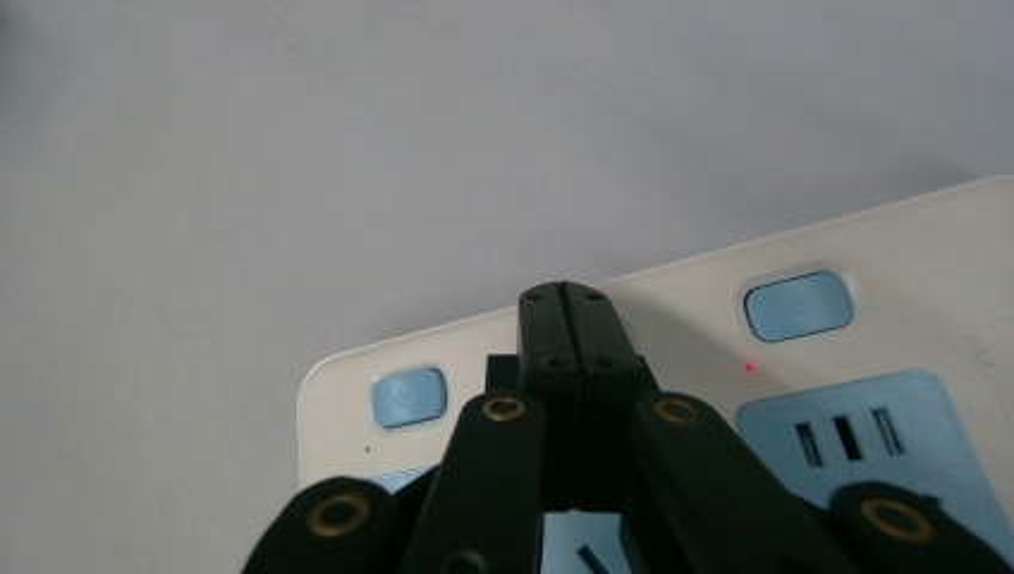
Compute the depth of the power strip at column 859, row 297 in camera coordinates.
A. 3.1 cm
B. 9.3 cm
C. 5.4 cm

B. 9.3 cm

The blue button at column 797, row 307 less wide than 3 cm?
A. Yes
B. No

A. Yes

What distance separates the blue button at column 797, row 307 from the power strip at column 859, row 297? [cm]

1.0 cm.

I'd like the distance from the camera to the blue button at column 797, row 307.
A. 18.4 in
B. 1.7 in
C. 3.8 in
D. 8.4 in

C. 3.8 in

